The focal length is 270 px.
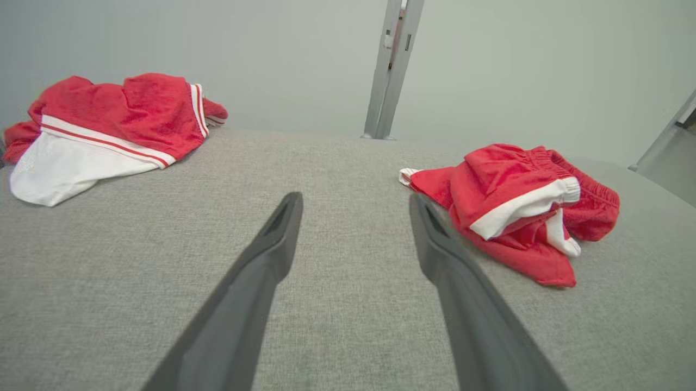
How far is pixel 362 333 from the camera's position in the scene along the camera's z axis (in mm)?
177

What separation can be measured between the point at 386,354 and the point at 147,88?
374mm

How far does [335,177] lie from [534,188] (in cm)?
19.4

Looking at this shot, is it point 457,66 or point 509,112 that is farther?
point 509,112

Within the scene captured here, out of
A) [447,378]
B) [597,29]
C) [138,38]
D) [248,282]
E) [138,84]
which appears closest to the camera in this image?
[248,282]

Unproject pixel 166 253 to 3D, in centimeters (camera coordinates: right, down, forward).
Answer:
(-14.1, 5.2, 20.2)

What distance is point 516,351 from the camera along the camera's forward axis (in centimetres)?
5.1

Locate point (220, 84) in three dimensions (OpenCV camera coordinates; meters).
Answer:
(-0.306, -0.245, 0.631)

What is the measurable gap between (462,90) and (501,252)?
59.0 cm

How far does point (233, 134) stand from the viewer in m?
0.386

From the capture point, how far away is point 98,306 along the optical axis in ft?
0.543

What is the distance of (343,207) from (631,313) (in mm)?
275

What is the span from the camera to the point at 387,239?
0.243 metres

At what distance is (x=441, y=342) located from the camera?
0.588 feet

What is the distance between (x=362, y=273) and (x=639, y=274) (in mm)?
295

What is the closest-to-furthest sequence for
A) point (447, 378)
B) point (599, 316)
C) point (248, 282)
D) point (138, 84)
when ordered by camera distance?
point (248, 282) < point (447, 378) < point (599, 316) < point (138, 84)

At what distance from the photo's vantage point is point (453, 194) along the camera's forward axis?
0.828 ft

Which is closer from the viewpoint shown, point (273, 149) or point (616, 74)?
point (273, 149)

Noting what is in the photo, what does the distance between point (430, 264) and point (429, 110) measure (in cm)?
71.4

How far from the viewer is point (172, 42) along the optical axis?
0.567 meters

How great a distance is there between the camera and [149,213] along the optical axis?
0.232m

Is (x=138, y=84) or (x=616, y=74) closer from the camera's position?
(x=138, y=84)

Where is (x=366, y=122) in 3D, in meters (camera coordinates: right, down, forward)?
(0.051, -0.177, 0.728)
